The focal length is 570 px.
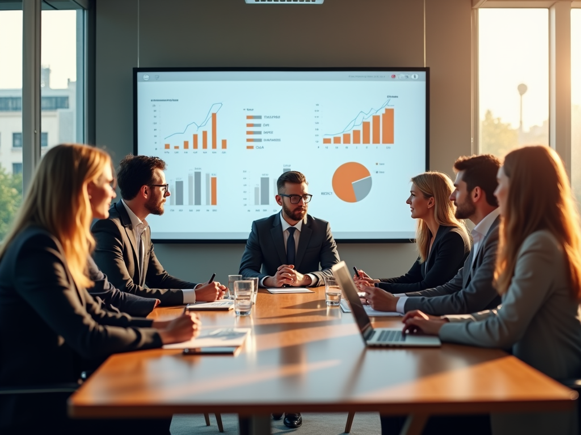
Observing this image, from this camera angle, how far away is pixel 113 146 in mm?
4996

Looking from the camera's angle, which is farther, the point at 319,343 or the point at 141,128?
the point at 141,128

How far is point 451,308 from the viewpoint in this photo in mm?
2455

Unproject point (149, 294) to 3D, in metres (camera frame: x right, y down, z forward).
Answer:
(-0.71, 0.39, 2.86)

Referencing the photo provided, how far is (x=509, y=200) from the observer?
6.64 ft

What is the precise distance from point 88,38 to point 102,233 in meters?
2.68

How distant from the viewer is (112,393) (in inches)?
52.5

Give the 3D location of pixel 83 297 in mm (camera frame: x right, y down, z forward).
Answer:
(-729, 281, 2006)

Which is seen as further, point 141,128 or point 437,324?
point 141,128

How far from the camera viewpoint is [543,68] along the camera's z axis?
202 inches

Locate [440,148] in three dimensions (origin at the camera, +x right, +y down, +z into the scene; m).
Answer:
(1.33, -0.61, 5.04)

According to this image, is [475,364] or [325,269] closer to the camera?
[475,364]

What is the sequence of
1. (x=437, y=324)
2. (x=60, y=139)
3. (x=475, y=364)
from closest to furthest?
(x=475, y=364) → (x=437, y=324) → (x=60, y=139)

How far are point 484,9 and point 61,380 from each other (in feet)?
15.8

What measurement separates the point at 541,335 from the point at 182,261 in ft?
11.9

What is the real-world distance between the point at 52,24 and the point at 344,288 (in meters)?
3.67

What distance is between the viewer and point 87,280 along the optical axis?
6.48 ft

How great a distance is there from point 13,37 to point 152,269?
1.94 metres

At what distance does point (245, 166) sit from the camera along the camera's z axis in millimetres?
5020

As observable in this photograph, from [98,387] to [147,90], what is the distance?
3955 mm

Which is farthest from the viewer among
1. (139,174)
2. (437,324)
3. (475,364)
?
(139,174)

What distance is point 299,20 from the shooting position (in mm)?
4992

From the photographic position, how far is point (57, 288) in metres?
1.71
